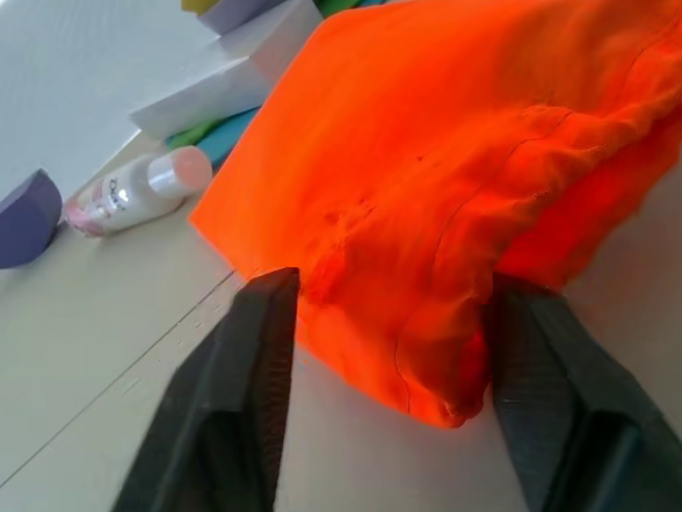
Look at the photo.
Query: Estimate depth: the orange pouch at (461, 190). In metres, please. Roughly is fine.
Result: From the lens, the orange pouch at (461, 190) is about 0.09 metres away.
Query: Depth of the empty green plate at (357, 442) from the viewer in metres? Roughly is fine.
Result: This image doesn't seem to have an empty green plate in it.
